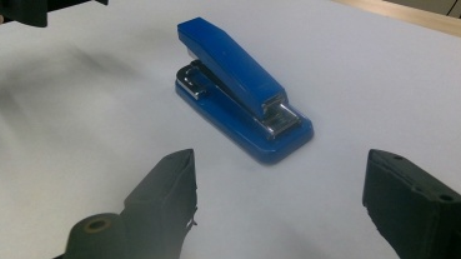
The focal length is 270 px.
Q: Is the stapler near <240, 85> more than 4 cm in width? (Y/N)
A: Y
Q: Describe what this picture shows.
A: A blue stapler rests on a white surface, with the dark fingers of a gripper visible at the lower edges of the view.
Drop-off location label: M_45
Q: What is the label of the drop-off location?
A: The drop-off location label is M_45.
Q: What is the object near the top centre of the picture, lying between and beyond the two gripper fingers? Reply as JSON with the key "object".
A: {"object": "stapler"}
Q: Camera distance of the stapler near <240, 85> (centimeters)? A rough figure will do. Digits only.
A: 18
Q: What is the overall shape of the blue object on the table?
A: Long and narrow
